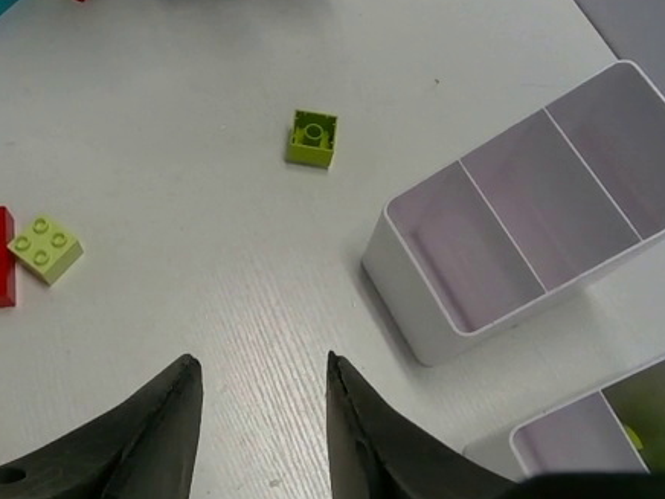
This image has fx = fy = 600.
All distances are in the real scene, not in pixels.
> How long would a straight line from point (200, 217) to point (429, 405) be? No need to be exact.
distance from point (200, 217) to point (429, 405) is roughly 200 mm
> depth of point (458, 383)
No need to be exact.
Point (458, 383) has a depth from the camera of 393 mm.
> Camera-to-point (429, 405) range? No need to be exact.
In camera coordinates, point (429, 405) has a depth of 383 mm.
